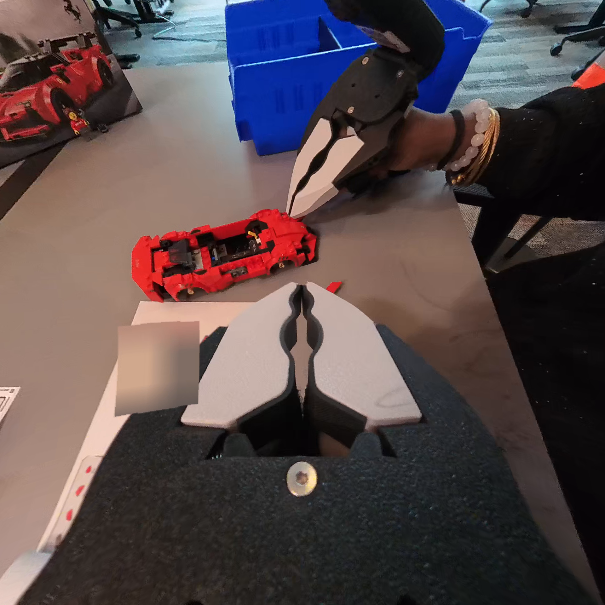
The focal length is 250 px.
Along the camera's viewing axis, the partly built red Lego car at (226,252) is 25.9 centimetres out.
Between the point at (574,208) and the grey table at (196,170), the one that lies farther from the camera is the grey table at (196,170).
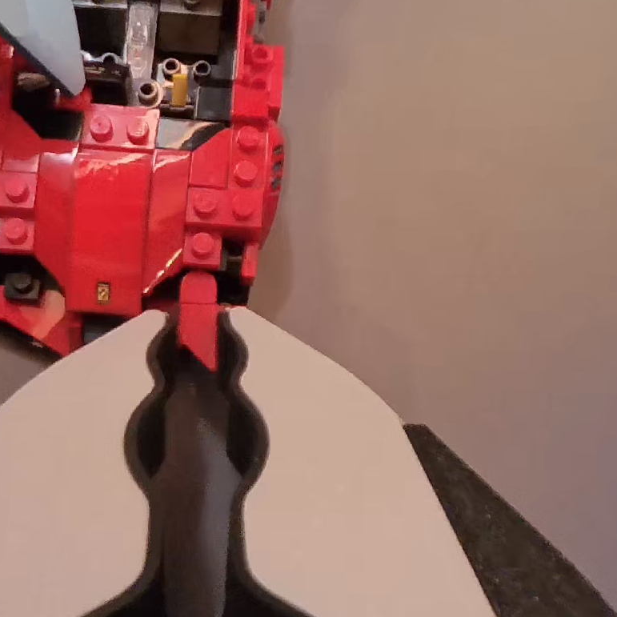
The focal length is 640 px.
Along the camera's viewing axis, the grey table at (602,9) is 20.2 centimetres out.
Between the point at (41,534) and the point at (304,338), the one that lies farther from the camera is the point at (304,338).
